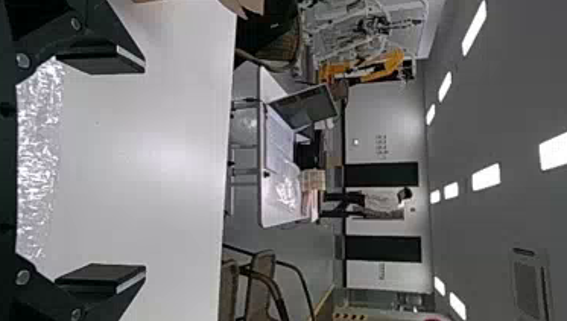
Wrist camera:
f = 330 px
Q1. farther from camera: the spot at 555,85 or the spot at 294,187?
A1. The spot at 555,85

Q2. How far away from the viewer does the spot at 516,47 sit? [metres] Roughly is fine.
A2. About 3.8 metres

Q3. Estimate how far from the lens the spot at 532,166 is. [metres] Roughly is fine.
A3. About 3.4 metres

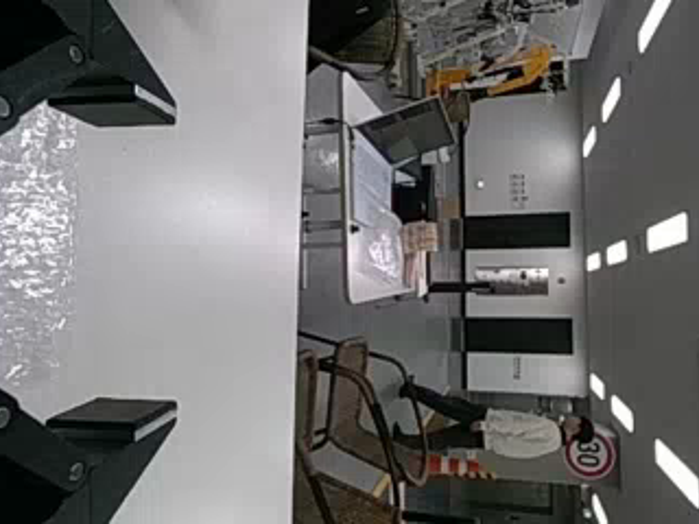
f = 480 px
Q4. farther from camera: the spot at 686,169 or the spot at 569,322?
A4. The spot at 569,322

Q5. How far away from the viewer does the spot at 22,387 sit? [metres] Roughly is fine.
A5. About 0.3 metres

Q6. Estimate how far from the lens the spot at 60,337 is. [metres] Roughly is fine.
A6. About 0.3 metres

